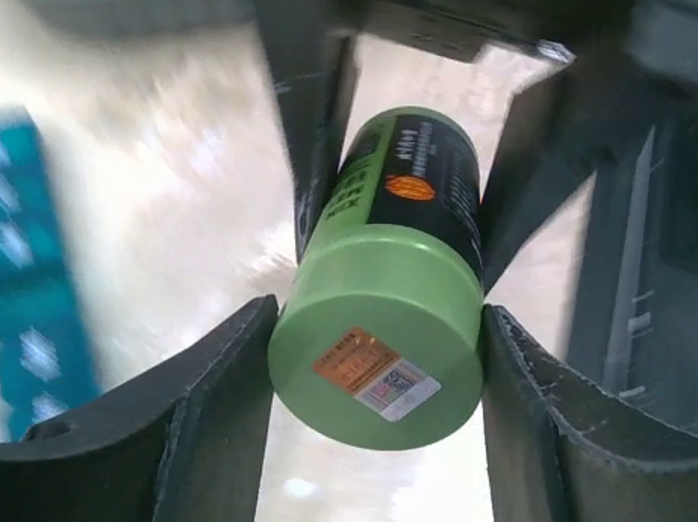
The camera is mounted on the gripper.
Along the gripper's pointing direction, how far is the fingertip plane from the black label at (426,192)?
0.030 m
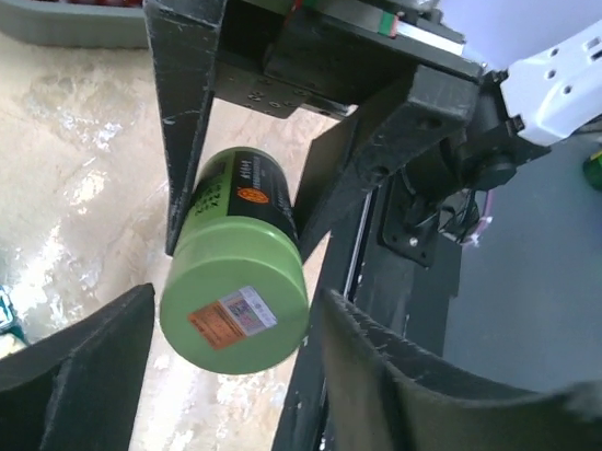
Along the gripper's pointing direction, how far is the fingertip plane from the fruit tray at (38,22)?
0.245 m
